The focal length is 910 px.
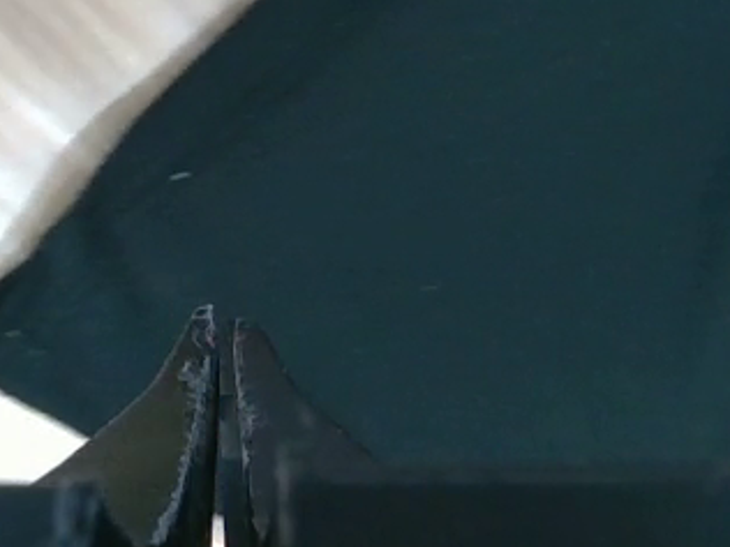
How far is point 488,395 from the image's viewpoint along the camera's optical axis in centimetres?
26.5

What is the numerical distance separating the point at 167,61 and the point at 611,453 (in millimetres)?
190

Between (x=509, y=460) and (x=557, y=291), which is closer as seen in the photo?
(x=557, y=291)

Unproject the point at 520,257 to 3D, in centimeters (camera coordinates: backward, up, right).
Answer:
(-24.3, 0.5, 4.0)

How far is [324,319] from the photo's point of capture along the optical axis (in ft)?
0.762

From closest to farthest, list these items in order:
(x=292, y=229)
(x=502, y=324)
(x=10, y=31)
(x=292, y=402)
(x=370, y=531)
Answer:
(x=370, y=531) → (x=292, y=402) → (x=10, y=31) → (x=292, y=229) → (x=502, y=324)

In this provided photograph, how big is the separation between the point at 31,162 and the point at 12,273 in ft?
0.091

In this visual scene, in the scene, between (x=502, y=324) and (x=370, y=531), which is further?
(x=502, y=324)

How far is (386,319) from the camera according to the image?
239 mm

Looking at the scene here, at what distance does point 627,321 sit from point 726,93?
6.8 centimetres

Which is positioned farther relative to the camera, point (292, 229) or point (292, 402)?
point (292, 229)

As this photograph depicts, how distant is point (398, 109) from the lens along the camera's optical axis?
20.9 cm

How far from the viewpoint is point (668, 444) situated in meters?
0.302

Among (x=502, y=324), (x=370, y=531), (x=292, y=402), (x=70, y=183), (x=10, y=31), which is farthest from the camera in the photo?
(x=502, y=324)

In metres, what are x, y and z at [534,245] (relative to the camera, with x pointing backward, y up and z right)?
(-0.242, 0.007, 0.043)

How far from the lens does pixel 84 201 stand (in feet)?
0.635

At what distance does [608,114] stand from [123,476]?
0.178 meters

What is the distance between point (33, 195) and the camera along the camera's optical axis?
0.619 feet

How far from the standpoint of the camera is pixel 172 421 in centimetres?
9.7

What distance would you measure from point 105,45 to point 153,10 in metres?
0.012

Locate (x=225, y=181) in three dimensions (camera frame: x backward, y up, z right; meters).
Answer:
(-0.203, 0.021, -0.032)

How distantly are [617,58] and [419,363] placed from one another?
9.2 centimetres

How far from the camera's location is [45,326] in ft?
0.677
